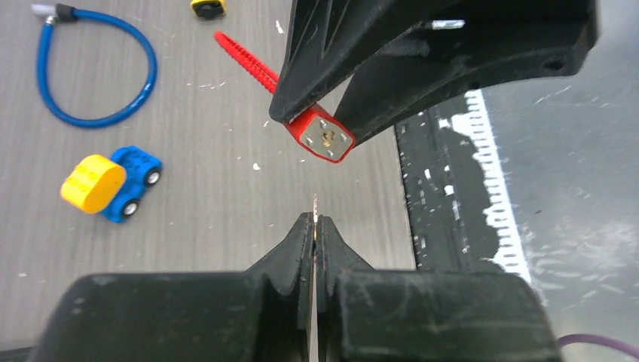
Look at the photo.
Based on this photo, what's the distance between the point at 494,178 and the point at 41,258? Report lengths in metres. 0.59 metres
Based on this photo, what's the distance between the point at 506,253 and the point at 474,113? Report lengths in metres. 0.19 metres
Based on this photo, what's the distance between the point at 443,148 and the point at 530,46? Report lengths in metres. 0.32 metres
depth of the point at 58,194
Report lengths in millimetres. 439 millimetres
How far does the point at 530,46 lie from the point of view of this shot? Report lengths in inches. 5 inches
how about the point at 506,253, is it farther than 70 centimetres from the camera No
